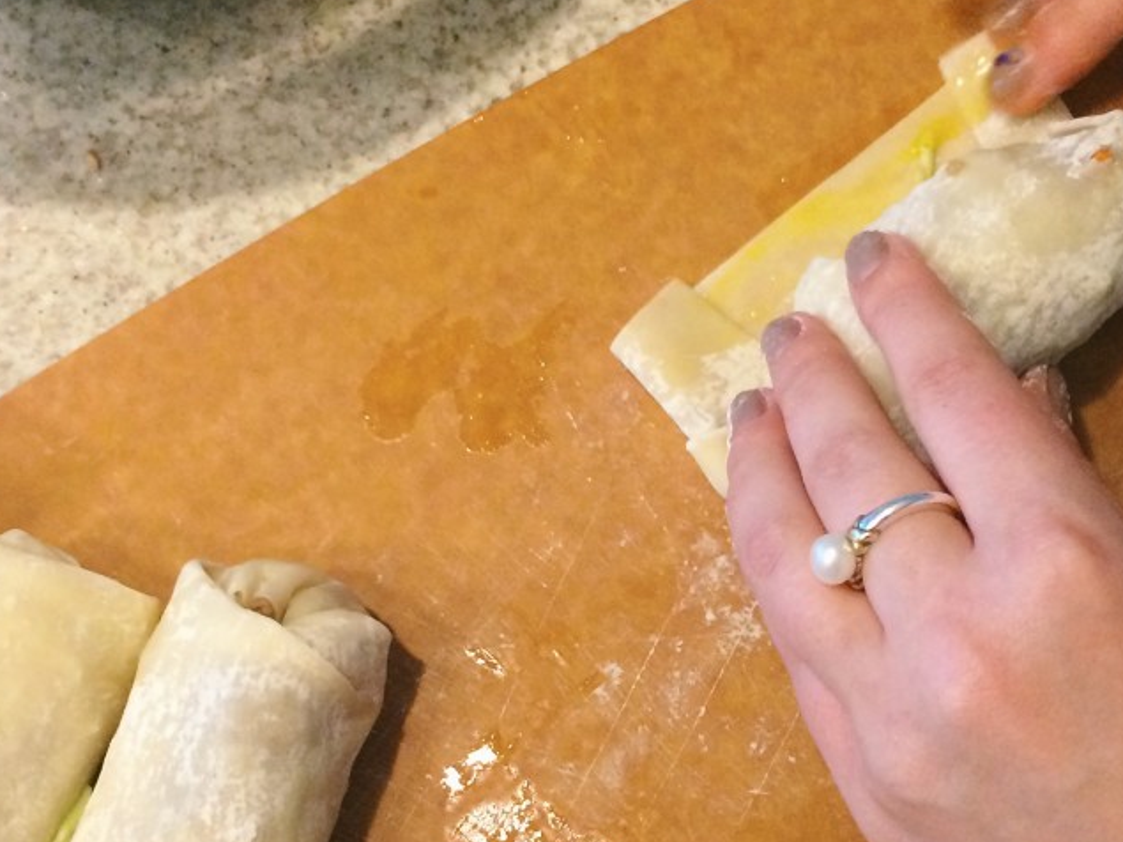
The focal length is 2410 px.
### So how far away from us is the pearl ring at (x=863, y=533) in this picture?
That's 411mm.

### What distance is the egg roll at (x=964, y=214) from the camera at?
447mm or so.

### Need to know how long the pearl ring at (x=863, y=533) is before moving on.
Estimated 27mm.

